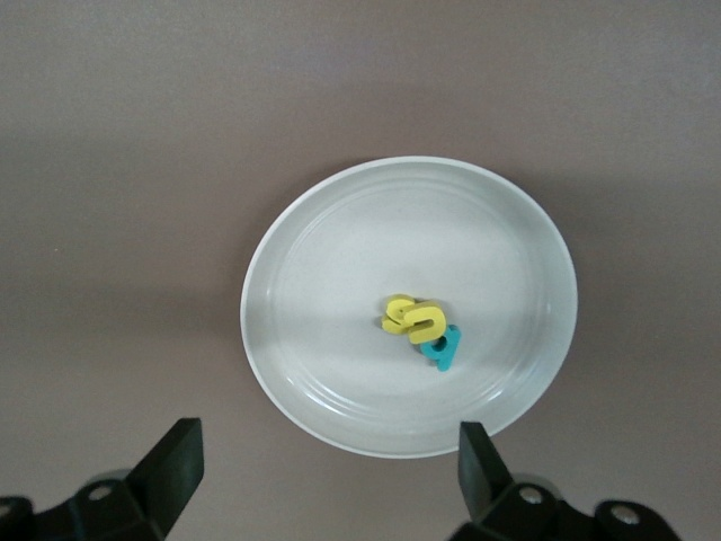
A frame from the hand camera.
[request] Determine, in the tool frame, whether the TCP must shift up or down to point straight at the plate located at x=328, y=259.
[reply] It's up in the gripper's frame.
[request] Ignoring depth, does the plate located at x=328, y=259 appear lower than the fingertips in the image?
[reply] No.
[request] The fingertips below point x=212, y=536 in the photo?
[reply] No.
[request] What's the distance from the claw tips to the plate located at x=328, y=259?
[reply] The gap is 12.4cm.
